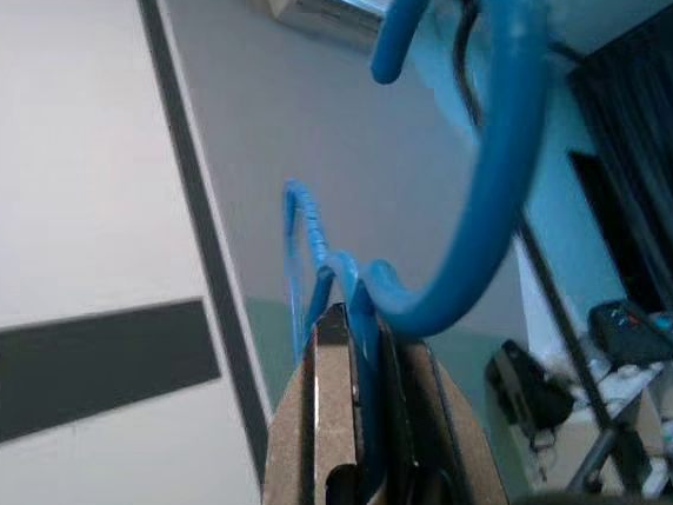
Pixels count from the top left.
deeper object, the point at (181, 125) vs the point at (413, 403) = The point at (181, 125)
the point at (204, 225) camera range = 105.4 centimetres
more distant of the point at (490, 127) / the point at (172, 411) = The point at (172, 411)
more distant of the point at (174, 154) / the point at (312, 353) = The point at (174, 154)
measured distance the point at (490, 127) to the point at (204, 225) = 104.1 centimetres
the point at (174, 154) distance from the point at (413, 403) = 109.3 centimetres
